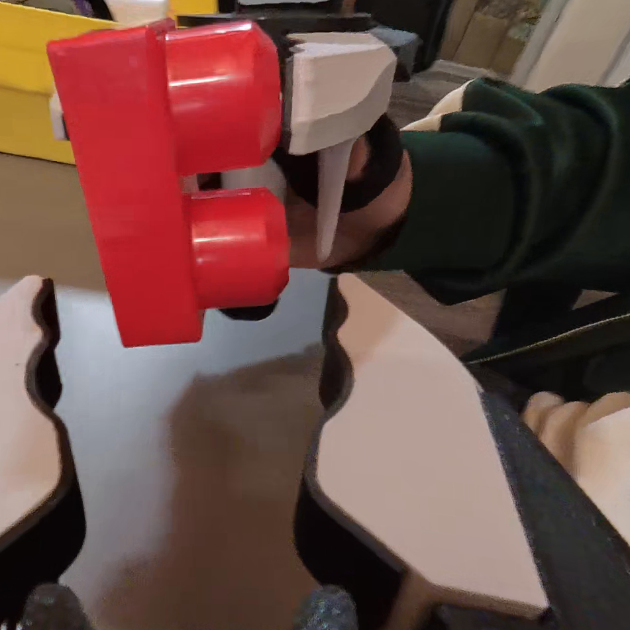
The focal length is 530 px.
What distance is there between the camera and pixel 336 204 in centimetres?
14.8

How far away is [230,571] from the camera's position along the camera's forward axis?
0.181 m

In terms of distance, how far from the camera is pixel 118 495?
18.7cm

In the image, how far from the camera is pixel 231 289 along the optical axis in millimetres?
114

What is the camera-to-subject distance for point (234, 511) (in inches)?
7.82

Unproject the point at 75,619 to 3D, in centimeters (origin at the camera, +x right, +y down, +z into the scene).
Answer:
(-2.6, 3.3, 5.3)

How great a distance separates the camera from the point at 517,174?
31.7 centimetres

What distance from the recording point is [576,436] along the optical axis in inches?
11.28

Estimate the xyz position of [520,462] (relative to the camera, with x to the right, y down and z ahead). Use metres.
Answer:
(0.027, 0.021, 0.085)

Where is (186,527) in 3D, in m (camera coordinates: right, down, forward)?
(-0.049, 0.078, 0.187)

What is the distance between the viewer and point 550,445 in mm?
306

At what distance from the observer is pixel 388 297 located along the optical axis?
385 millimetres
